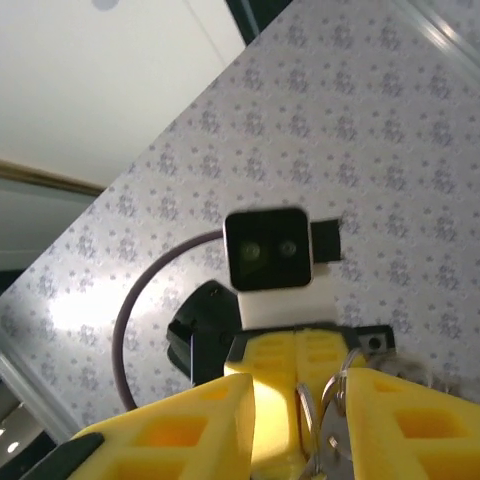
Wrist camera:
The small key lies roughly 3.8 cm from the fingertips.
